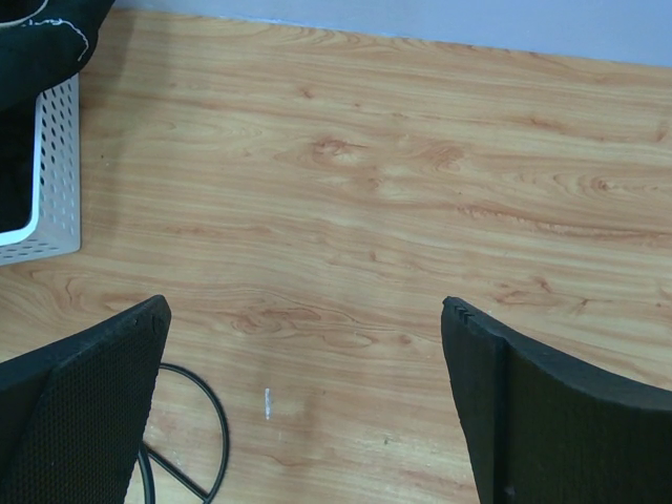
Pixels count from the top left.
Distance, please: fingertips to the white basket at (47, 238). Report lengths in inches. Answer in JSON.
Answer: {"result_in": 13.5}
